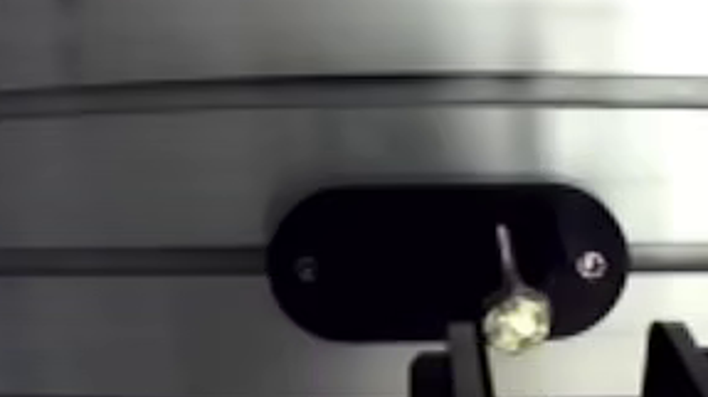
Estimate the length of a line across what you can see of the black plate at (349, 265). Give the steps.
Real size ≈ 10.5 cm
Opposite edges: (265, 262), (630, 262)
Size in pixels = 630 - 265 = 365 px
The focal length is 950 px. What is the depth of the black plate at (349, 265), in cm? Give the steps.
Depth = focal length × real size / size in pixels = 950 × 10.5 / 365 = 27.3 cm
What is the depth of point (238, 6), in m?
0.263
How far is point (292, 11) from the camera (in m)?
0.263
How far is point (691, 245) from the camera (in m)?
0.283
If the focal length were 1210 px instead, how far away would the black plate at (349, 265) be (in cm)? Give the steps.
Depth = focal length × real size / size in pixels = 1210 × 10.5 / 365 = 34.8 cm
